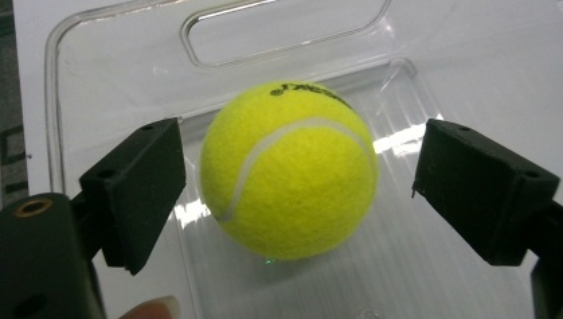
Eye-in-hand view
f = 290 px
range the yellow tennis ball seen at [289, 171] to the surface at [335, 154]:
1.4 cm
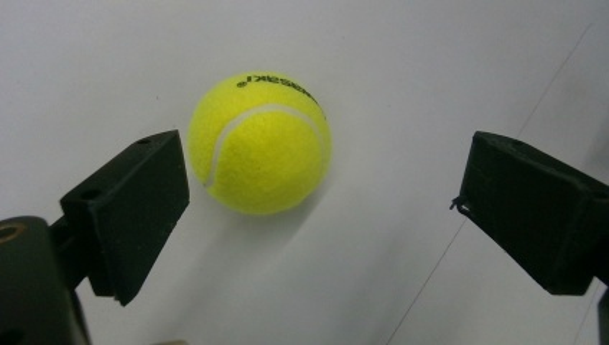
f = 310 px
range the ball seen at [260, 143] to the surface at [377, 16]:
16.5 cm
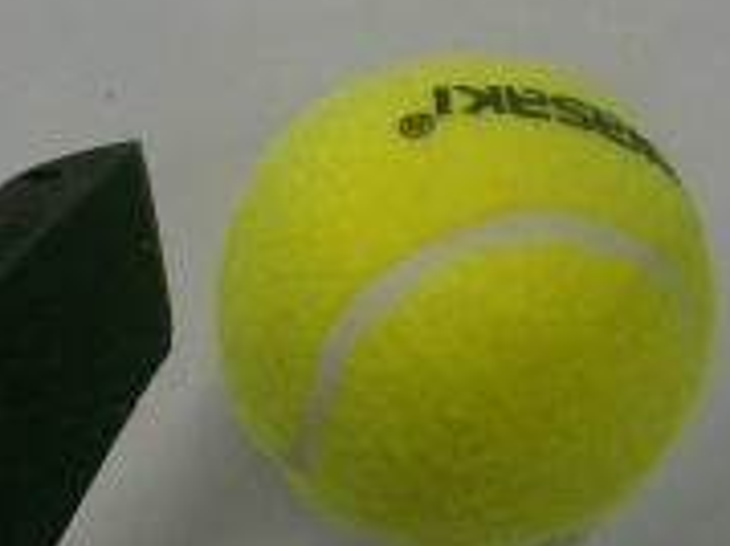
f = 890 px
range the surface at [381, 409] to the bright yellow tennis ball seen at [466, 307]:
1.4 cm
